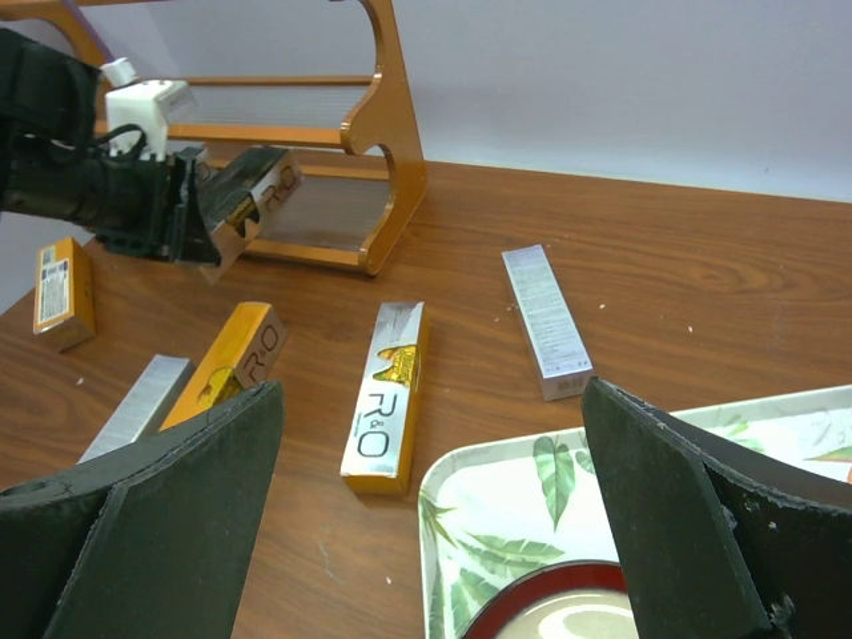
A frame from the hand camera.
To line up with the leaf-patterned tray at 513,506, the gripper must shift right.
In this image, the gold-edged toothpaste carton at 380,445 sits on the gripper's left.
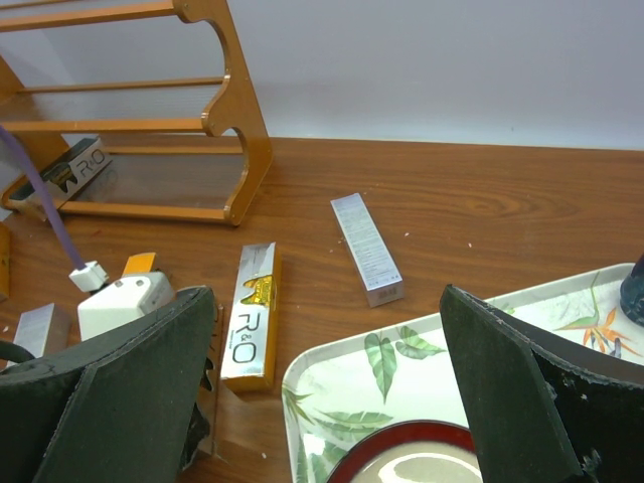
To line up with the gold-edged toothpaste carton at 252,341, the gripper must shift left.
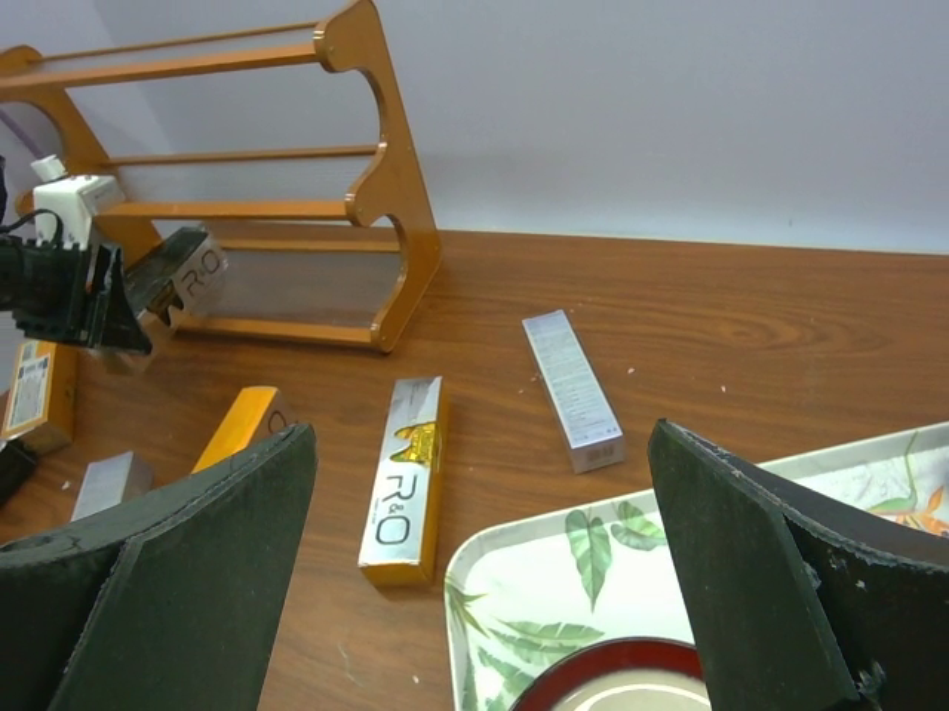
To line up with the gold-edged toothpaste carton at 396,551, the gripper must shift left.
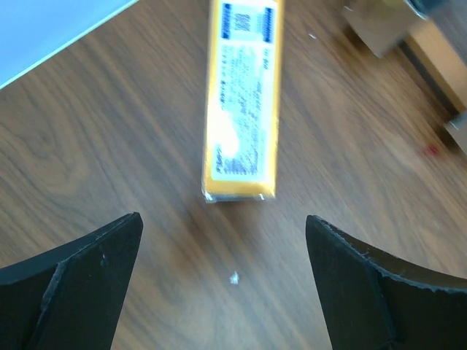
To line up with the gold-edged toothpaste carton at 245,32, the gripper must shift right.
